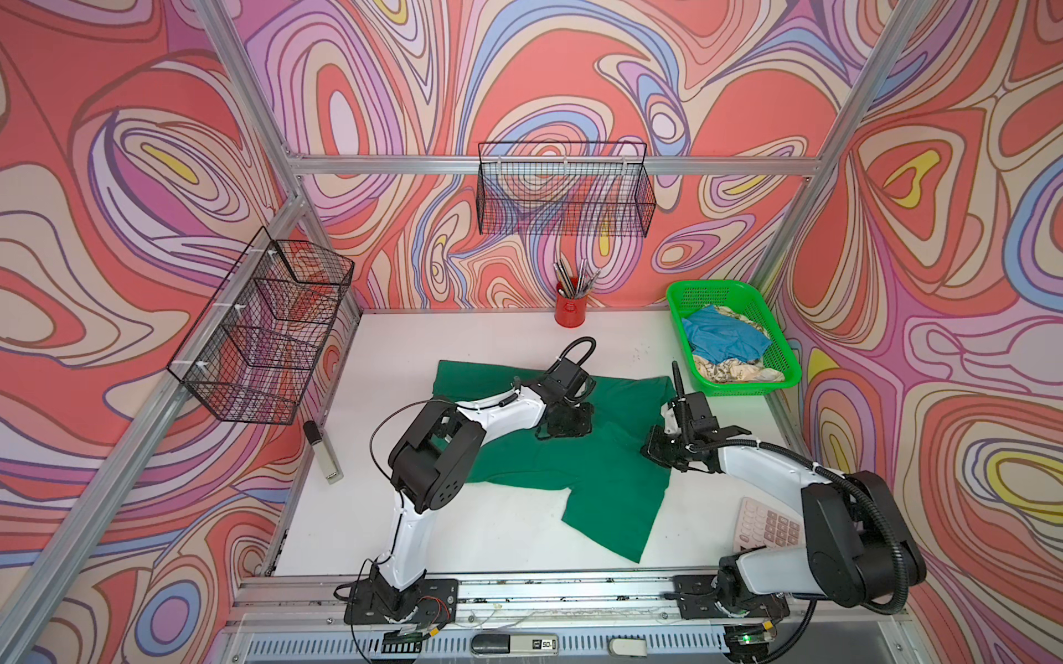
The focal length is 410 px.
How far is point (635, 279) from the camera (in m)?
1.206
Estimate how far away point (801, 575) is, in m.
0.519
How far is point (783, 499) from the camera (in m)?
0.534
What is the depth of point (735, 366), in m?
1.048
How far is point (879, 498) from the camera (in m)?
0.457
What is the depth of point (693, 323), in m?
1.118
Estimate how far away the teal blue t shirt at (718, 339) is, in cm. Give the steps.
Opposite edges: (681, 319), (756, 359)
Physical size: about 22.3 cm
Apparent size = sqrt((756 - 681)^2 + (359 - 319)^2) = 85 px
Depth = focal length * physical size / apparent size = 410 * 22.3 / 85 = 107.6 cm
